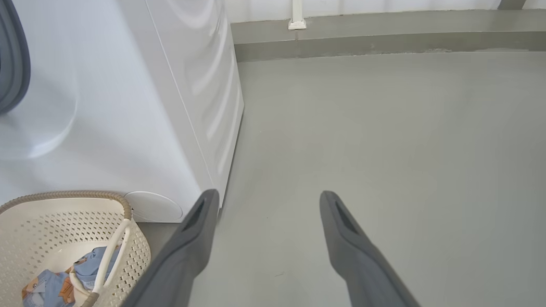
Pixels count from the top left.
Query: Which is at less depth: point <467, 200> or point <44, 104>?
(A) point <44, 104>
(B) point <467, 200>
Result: A
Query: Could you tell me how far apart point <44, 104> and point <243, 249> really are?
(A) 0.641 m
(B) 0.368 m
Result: B
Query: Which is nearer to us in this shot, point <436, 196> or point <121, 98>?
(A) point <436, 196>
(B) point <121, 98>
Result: B
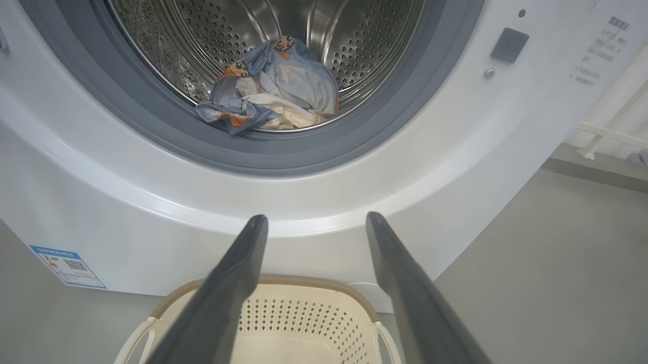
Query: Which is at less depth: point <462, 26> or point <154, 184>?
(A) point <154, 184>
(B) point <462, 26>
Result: B
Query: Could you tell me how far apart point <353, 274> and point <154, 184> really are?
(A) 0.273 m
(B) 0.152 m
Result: A
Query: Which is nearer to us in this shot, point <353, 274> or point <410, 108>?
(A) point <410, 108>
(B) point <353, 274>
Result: A
